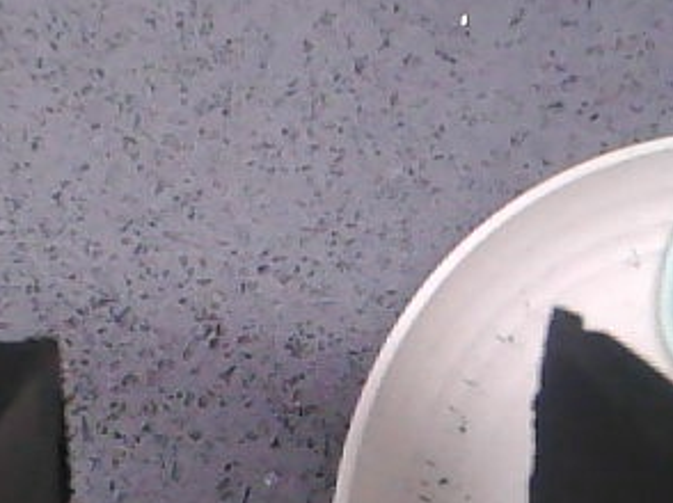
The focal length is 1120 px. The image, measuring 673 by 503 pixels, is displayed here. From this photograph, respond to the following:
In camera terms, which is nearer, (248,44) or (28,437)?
(28,437)

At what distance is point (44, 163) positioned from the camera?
28.8cm

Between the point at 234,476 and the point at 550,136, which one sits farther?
the point at 550,136

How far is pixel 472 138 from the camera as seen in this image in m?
0.292

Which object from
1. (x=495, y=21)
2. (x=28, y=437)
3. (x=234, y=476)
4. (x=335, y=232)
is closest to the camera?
(x=28, y=437)

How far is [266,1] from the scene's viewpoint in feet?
1.003

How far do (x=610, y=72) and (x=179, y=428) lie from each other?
145 mm

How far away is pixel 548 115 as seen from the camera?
0.966 ft

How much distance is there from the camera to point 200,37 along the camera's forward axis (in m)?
0.301

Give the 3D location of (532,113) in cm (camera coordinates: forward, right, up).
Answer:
(29.5, 5.1, 3.6)

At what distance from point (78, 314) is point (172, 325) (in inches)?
0.91

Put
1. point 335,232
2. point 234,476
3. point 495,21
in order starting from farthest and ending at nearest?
point 495,21
point 335,232
point 234,476

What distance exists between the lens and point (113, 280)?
0.276 meters

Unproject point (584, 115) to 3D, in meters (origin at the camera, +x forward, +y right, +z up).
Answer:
(0.295, 0.065, 0.036)

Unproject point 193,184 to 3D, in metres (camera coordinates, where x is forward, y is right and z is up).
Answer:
(0.286, -0.037, 0.017)

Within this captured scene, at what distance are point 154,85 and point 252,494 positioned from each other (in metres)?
0.110

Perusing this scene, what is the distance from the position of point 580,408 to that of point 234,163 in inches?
7.47

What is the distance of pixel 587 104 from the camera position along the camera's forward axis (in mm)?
296

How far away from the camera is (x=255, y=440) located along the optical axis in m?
0.263

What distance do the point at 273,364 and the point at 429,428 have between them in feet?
0.129

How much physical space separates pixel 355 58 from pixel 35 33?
89 mm

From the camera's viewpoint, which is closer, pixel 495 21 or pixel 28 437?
pixel 28 437

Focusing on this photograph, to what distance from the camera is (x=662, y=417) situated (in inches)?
3.88
